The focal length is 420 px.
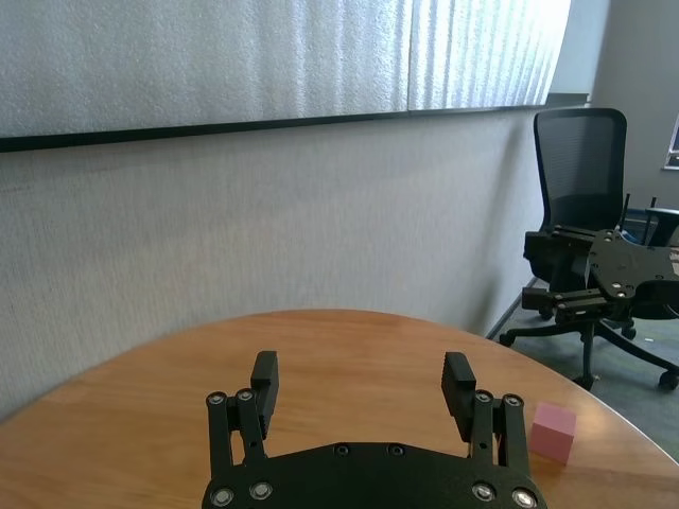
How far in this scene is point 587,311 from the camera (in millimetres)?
315

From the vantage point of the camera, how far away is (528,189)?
1.876m

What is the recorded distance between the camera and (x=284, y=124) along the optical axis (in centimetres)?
56.9

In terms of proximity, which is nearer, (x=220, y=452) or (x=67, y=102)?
(x=220, y=452)

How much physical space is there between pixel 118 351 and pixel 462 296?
117.9 centimetres

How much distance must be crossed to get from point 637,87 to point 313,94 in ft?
8.680

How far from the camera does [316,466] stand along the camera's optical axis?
10.4cm

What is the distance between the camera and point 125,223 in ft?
1.488

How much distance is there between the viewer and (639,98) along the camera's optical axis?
241.6 cm

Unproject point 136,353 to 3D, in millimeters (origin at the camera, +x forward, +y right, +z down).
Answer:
(484, -232, 111)

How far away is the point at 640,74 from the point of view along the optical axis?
237.5cm

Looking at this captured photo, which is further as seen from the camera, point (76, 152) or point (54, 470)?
point (76, 152)

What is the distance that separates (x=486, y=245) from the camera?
5.043 feet

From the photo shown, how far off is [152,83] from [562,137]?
4.959 ft

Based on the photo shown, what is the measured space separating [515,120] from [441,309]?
2.456 feet

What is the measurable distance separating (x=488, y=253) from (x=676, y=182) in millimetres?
1781

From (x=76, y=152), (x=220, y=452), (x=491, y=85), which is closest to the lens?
(x=220, y=452)

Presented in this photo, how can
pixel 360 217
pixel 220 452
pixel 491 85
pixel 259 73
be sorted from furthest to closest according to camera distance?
pixel 491 85 → pixel 360 217 → pixel 259 73 → pixel 220 452

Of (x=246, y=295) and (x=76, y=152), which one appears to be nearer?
(x=76, y=152)

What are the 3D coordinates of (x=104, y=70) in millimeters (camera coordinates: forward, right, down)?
(382, -213, -175)

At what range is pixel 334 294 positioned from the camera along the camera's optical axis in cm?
81.1

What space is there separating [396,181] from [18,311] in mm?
704

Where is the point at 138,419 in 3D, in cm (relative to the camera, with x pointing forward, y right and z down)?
(38.4, -18.2, 14.9)
